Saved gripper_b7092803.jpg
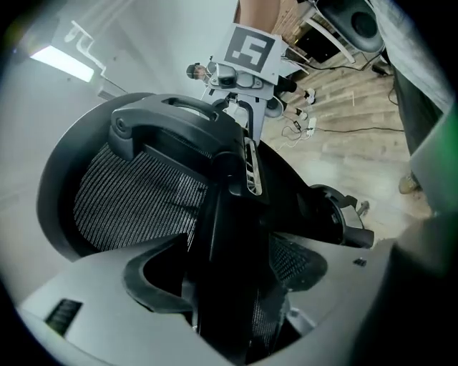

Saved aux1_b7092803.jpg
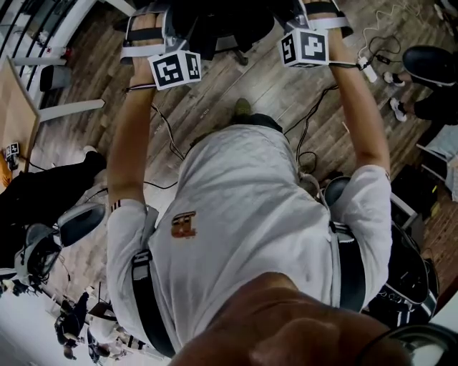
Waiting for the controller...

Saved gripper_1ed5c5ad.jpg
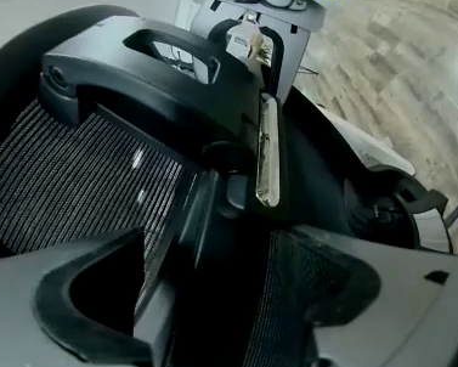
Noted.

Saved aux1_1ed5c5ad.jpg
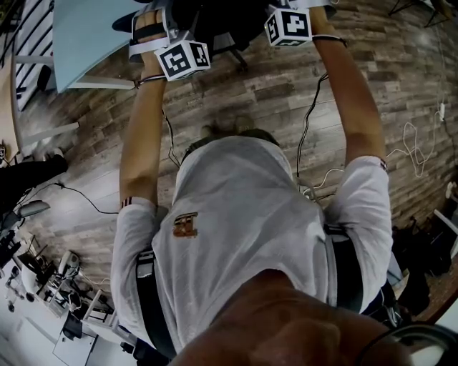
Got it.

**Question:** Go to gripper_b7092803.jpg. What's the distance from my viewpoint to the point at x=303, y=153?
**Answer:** 1.57 metres

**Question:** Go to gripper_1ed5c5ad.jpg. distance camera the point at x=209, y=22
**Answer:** 0.13 metres

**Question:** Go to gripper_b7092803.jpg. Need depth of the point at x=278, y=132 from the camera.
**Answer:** 2.39 metres

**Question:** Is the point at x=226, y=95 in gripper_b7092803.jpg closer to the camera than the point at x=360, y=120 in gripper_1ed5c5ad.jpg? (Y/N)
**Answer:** Y

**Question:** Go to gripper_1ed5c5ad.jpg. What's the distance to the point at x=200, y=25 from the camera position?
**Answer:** 0.13 metres

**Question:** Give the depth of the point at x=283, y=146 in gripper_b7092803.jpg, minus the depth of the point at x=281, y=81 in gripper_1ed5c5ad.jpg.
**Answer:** 1.96 metres

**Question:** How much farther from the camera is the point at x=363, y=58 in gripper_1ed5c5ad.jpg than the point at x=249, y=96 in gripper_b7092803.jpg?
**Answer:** 1.12 metres

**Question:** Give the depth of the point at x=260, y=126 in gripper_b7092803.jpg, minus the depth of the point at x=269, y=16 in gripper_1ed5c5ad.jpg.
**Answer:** 0.05 metres

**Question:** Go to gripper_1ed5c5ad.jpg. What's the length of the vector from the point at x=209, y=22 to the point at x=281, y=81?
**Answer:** 0.09 metres

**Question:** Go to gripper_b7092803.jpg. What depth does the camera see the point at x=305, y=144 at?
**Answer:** 1.56 metres

